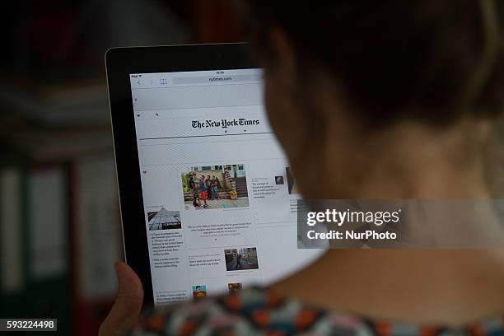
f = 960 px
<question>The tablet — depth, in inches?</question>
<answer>The depth is 31.0 inches.</answer>
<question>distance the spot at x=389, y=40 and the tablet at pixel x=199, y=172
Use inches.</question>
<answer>It comes to 11.0 inches.</answer>
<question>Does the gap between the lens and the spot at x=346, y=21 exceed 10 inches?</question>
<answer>yes</answer>
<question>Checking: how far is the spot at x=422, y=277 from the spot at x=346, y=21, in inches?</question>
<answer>They're about 6.3 inches apart.</answer>
